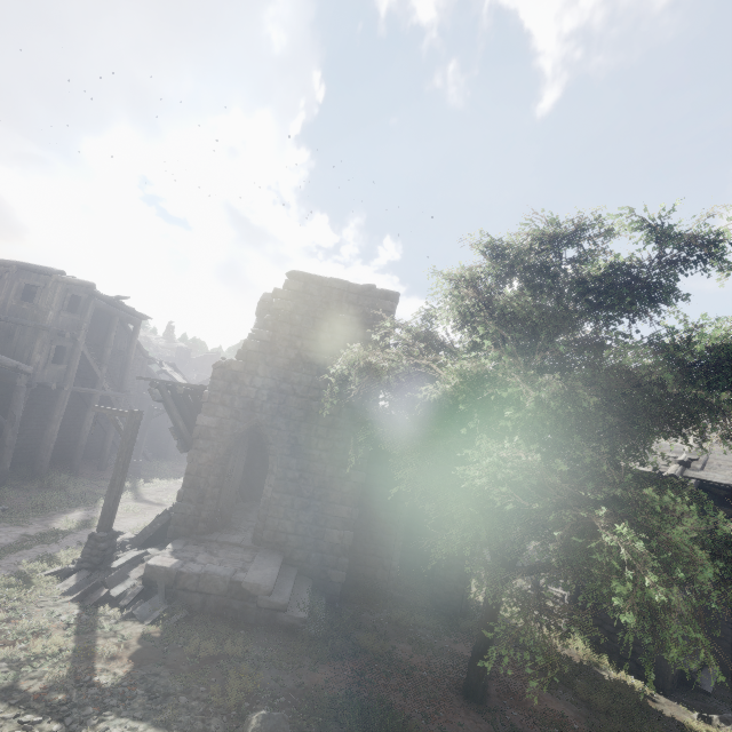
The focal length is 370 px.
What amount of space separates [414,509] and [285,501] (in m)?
7.07

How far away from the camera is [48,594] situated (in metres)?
9.16

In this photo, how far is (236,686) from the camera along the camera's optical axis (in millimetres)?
7246

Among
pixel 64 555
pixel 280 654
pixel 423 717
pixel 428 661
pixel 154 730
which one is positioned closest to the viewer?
pixel 154 730

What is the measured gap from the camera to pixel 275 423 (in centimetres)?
1282

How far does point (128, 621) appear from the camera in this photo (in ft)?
28.6

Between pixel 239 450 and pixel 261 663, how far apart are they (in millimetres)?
6780

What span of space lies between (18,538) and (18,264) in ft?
47.2

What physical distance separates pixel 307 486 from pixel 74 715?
741cm

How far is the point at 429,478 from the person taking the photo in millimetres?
6609

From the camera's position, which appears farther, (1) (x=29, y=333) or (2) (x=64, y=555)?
(1) (x=29, y=333)

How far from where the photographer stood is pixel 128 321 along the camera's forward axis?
24.1m

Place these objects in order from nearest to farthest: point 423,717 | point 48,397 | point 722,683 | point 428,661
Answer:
point 423,717, point 428,661, point 722,683, point 48,397

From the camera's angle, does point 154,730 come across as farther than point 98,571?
No

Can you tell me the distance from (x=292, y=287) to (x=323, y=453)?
6.09 m

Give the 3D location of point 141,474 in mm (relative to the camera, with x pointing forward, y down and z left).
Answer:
(25250, 7457, 15505)

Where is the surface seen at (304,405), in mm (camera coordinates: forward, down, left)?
(12984, 1400, 2171)

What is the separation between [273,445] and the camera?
12656 millimetres

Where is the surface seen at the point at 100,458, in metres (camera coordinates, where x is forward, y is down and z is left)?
(23.95, 6.03, 17.40)

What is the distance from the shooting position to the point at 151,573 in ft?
32.1

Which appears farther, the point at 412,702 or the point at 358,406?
the point at 358,406

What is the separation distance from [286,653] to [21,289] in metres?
21.3

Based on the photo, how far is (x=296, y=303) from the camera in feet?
44.0
